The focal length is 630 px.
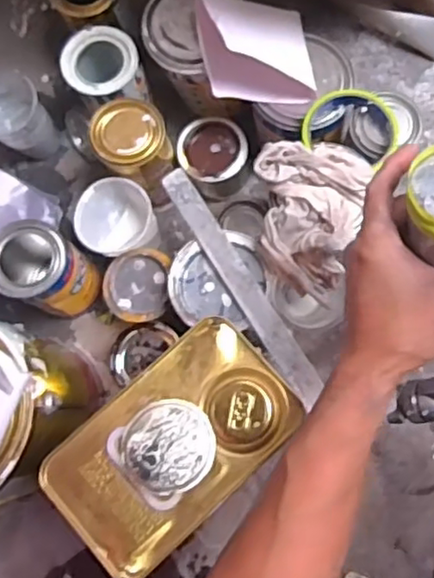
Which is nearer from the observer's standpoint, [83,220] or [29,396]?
[29,396]

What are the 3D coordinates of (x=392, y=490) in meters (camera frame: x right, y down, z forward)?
(0.191, 0.217, 0.672)

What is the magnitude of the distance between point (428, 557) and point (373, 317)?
1.345 feet

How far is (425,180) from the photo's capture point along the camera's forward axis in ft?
1.158

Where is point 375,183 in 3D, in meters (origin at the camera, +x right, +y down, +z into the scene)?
(0.101, -0.066, 0.385)

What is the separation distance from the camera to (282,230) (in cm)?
58.1

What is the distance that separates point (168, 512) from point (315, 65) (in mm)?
433

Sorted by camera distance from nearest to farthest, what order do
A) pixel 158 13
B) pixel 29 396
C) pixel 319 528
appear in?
pixel 319 528
pixel 29 396
pixel 158 13

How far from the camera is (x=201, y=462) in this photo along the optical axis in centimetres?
44.9

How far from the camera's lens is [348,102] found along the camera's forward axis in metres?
0.605

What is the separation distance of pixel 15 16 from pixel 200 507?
0.680 m

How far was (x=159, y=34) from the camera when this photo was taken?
0.642 metres

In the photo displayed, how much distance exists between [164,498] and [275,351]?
0.592 ft

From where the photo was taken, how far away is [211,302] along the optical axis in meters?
0.621

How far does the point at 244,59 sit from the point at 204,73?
2.15 inches

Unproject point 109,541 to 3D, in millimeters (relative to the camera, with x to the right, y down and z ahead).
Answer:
(-69, 170, 453)

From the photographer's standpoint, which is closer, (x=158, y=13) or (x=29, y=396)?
(x=29, y=396)

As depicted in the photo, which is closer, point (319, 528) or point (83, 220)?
point (319, 528)

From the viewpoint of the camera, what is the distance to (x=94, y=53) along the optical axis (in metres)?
0.713

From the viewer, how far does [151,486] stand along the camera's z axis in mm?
448

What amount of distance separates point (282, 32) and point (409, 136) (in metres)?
0.160

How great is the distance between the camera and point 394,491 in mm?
670

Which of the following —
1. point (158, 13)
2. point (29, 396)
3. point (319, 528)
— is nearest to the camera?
point (319, 528)
